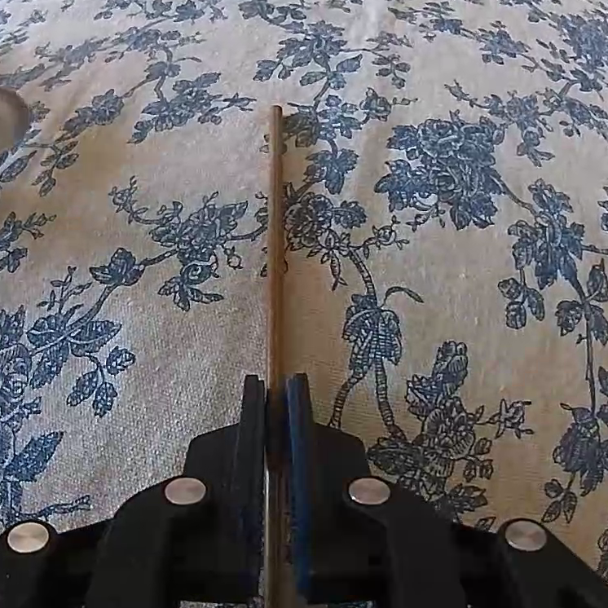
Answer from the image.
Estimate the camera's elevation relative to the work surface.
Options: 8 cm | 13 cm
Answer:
13 cm
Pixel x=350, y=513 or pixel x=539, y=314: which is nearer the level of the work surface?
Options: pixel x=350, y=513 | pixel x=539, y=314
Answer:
pixel x=539, y=314
